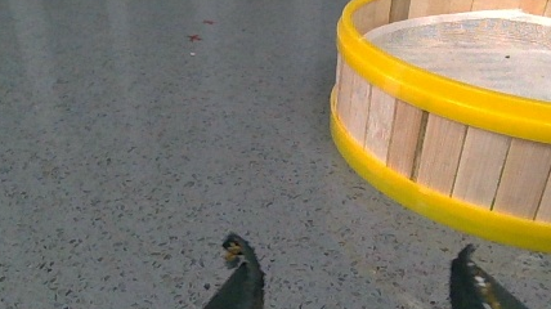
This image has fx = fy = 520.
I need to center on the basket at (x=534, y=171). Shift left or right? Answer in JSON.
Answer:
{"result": "right"}
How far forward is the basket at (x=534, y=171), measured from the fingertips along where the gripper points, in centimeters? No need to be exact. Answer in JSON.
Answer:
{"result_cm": 10}
